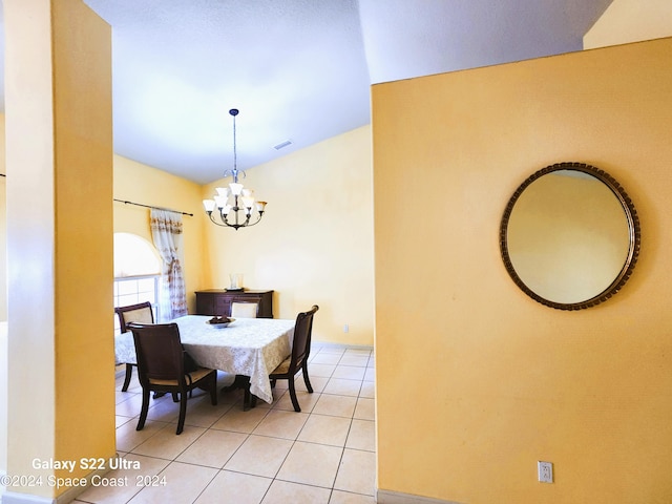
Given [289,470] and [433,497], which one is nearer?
[433,497]

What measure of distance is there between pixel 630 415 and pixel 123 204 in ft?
16.1

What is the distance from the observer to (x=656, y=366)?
4.28ft

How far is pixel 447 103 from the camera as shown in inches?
60.0

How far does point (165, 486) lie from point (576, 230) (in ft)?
9.30

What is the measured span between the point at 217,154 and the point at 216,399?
3236mm

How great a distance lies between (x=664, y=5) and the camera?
1.45 metres

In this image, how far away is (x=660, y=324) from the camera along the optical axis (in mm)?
1304

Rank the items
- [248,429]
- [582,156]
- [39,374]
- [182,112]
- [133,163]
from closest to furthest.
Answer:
[582,156] < [39,374] < [248,429] < [182,112] < [133,163]

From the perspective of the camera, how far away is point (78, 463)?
5.63ft

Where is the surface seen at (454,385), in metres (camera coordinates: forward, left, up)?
(1.51, -0.66, -0.75)

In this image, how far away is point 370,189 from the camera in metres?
4.25

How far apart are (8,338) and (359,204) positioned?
381 cm

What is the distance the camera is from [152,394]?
298cm

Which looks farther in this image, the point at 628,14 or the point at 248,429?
the point at 248,429

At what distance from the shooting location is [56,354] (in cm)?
161

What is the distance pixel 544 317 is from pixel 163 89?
3.53 m

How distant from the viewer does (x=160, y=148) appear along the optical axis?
3.54 metres

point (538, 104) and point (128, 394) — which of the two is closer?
point (538, 104)

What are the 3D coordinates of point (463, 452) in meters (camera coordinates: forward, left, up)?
(1.51, -0.71, -1.11)

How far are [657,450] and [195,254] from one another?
540 cm

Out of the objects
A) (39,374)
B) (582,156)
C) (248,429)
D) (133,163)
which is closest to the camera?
(582,156)

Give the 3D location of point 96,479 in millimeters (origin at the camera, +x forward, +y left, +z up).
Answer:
(1798, 1587, -1504)
